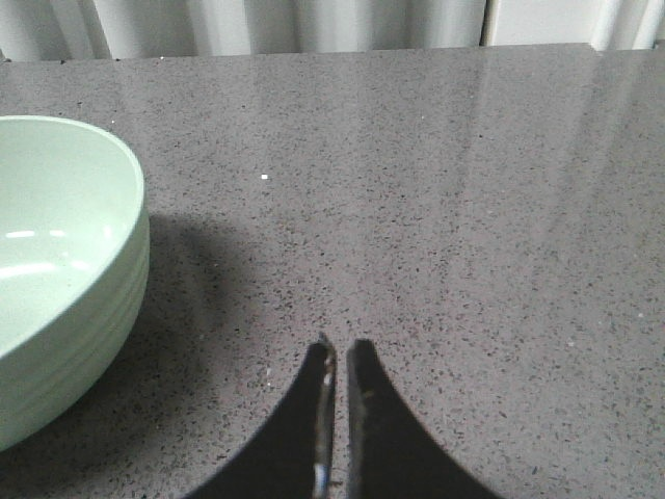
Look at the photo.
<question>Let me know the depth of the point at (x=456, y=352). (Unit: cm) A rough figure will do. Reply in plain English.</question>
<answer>The point at (x=456, y=352) sits 28cm from the camera.</answer>
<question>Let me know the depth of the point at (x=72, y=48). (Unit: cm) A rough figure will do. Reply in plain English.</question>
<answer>The point at (x=72, y=48) sits 62cm from the camera.</answer>
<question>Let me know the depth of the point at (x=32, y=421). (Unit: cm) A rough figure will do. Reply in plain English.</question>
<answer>The point at (x=32, y=421) sits 20cm from the camera.</answer>
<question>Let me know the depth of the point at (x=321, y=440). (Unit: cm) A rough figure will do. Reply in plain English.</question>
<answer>The point at (x=321, y=440) sits 8cm from the camera.</answer>
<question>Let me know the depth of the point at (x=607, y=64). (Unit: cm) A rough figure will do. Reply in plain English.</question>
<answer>The point at (x=607, y=64) sits 54cm from the camera.</answer>
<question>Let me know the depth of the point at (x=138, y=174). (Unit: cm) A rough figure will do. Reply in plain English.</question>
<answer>The point at (x=138, y=174) sits 24cm from the camera.</answer>
